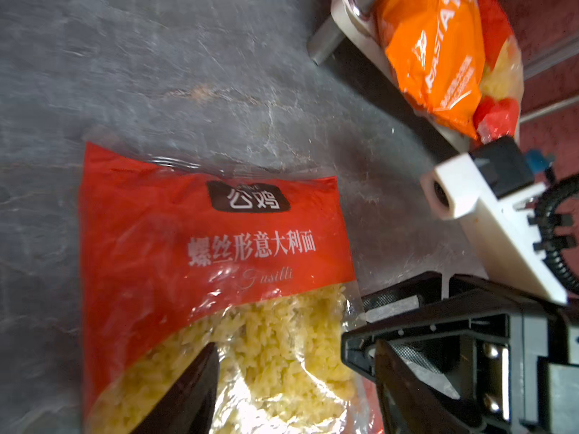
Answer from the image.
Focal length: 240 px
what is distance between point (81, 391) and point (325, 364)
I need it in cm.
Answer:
12.8
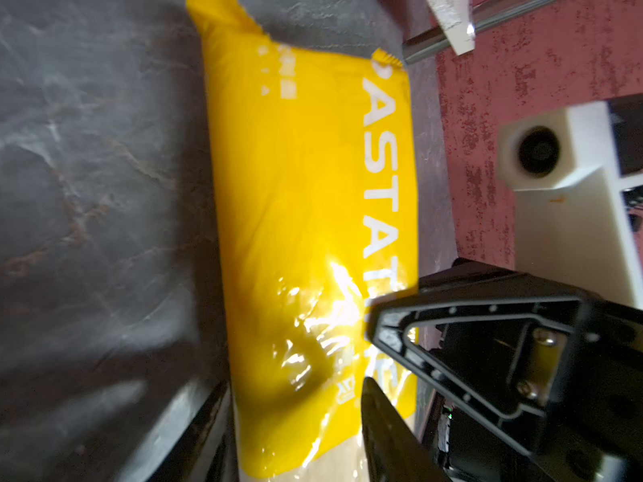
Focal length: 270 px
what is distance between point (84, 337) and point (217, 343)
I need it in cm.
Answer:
4.7
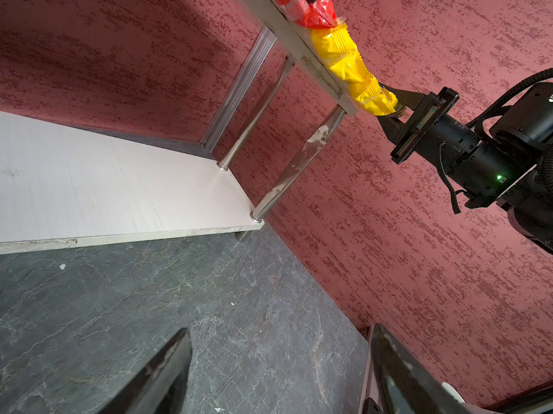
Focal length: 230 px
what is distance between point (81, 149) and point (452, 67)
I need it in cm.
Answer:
70.6
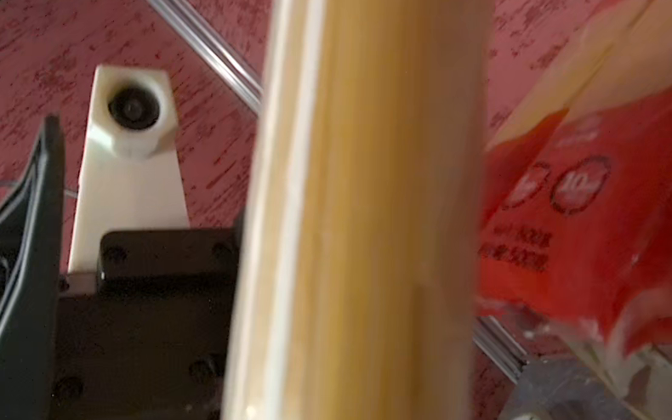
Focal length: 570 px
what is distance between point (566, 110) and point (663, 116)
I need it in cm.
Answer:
7.1
